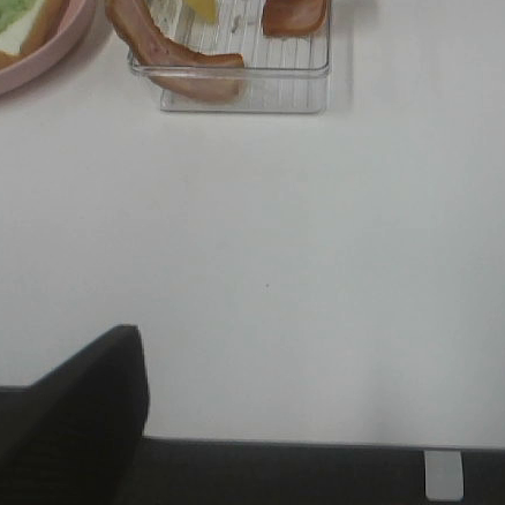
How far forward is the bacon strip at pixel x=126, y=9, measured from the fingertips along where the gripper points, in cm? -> approx. 28.5 cm
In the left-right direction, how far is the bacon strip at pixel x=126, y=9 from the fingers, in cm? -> 12.5 cm to the left
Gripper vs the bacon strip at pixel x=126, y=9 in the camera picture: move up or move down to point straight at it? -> up
